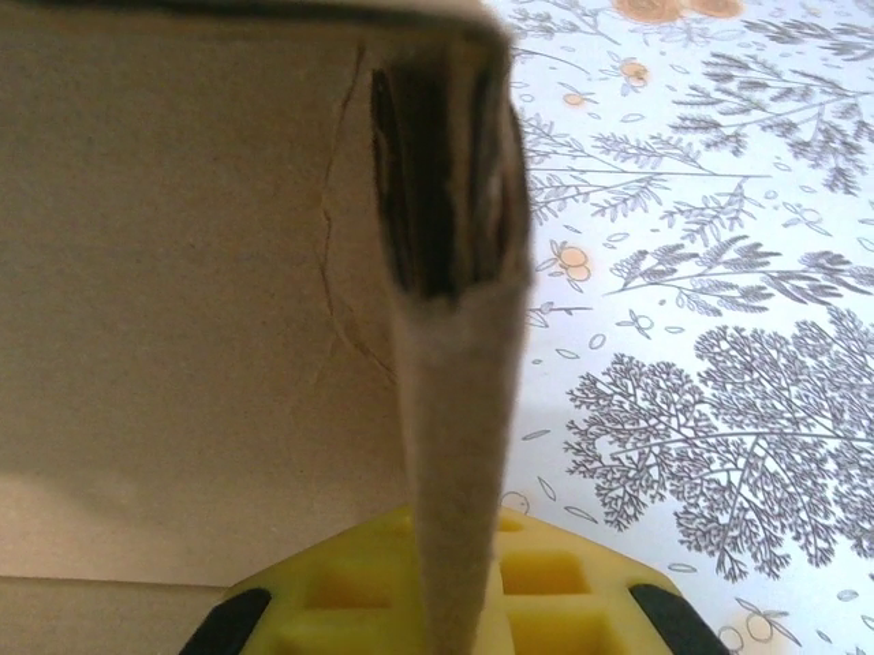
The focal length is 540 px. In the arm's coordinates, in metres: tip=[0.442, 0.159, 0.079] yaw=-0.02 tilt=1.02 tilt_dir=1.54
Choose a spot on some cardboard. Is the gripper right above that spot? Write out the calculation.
Cardboard: at (201, 303)
Spot straight below the gripper: (440, 582)
Error right in the picture ≈ -0.035 m
Error up in the picture ≈ 0.023 m
Picture right, in the arm's axes = (cos(yaw), sin(yaw)) = (cos(-0.02), sin(-0.02)) = (1.000, -0.020)
Picture up, in the arm's axes = (-sin(yaw), cos(yaw)) = (0.020, 1.000)
Move = error right · picture right + error up · picture up = -0.035 · (1.000, -0.020) + 0.023 · (0.020, 1.000) = (-0.035, 0.024) m
Goal = tip + move = (0.442, 0.159) + (-0.035, 0.024) = (0.407, 0.183) m
Distance to move = √((-0.035)² + 0.024²) = 0.042 m
Lined up (within 0.02 m)? 0.042 ≥ 0.02, so no
